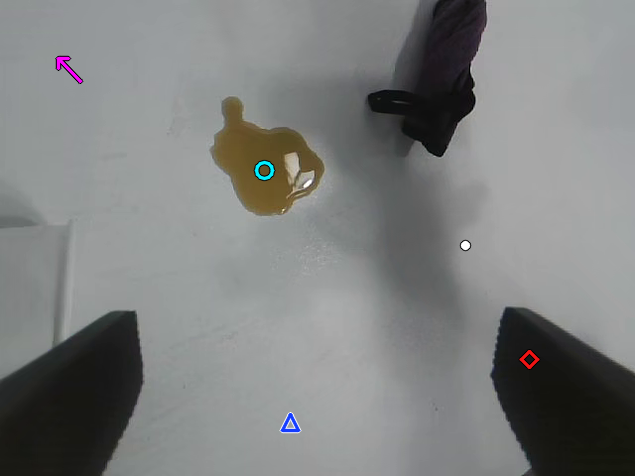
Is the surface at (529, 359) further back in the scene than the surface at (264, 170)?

No

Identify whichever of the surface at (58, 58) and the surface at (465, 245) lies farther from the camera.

The surface at (465, 245)

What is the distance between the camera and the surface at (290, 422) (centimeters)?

Approximately 34.0 centimetres

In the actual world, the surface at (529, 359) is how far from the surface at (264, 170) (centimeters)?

Approximately 22.4 centimetres

